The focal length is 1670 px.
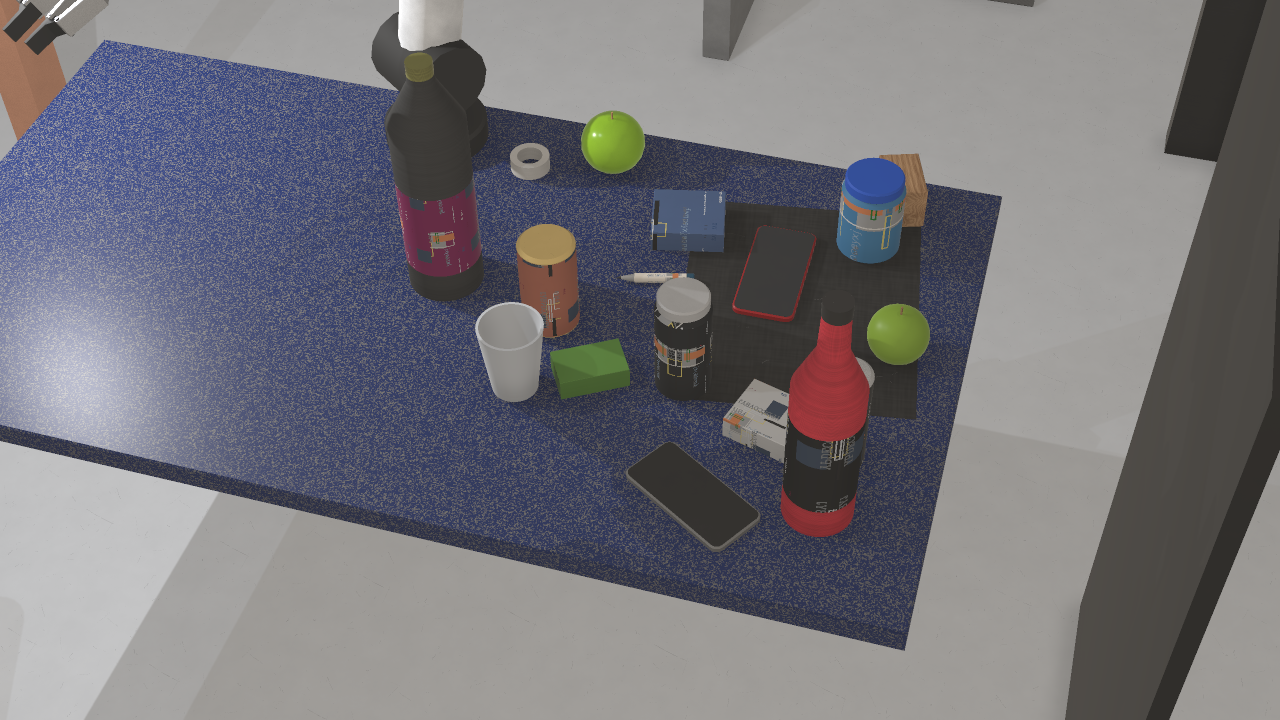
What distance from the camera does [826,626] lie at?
1.651 meters

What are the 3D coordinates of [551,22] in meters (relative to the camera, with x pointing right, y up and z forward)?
(-0.196, 0.746, 3.686)

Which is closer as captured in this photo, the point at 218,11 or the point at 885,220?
the point at 885,220

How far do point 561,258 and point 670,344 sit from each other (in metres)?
0.160

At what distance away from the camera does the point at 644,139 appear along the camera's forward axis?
208.1cm

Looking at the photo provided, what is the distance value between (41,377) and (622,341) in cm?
65.4

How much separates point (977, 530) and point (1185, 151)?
1.078m

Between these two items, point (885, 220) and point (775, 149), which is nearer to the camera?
point (885, 220)

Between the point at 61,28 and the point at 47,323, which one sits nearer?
the point at 61,28

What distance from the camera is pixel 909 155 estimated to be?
2032 millimetres

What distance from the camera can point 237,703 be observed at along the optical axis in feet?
8.204

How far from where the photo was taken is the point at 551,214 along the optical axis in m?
2.051

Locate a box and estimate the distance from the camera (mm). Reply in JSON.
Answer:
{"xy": [688, 220], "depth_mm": 1996}

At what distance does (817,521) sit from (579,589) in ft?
3.305

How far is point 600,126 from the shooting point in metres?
2.056

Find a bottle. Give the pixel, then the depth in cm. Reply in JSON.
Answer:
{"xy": [434, 185], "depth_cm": 182.1}

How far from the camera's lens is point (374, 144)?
214.9 centimetres

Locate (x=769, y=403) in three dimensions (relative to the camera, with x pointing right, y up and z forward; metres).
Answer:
(0.139, -0.047, 1.793)

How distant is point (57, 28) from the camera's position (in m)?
1.692
